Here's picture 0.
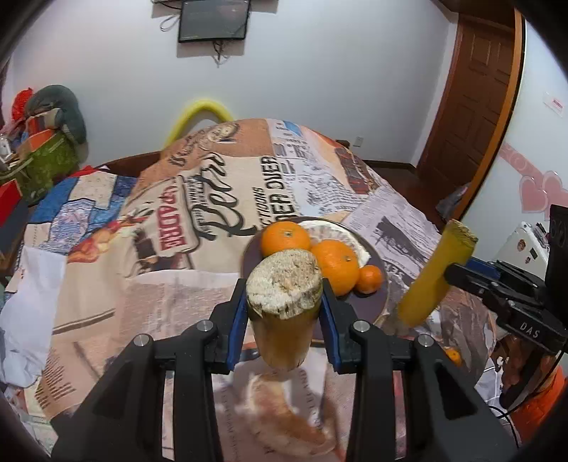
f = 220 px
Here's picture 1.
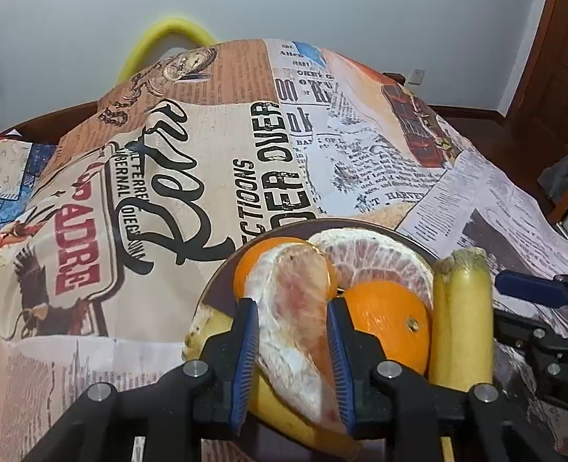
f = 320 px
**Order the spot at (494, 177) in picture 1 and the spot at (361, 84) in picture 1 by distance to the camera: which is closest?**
The spot at (494, 177) in picture 1

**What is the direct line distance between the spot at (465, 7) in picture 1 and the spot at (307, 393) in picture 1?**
1.950 meters

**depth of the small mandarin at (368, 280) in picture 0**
0.245 meters

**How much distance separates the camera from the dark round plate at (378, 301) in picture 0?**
0.245 meters

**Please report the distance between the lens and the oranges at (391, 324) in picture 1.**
0.149 meters

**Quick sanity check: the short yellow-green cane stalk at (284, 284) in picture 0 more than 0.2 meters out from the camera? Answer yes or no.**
No

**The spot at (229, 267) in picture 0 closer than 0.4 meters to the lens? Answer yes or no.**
Yes

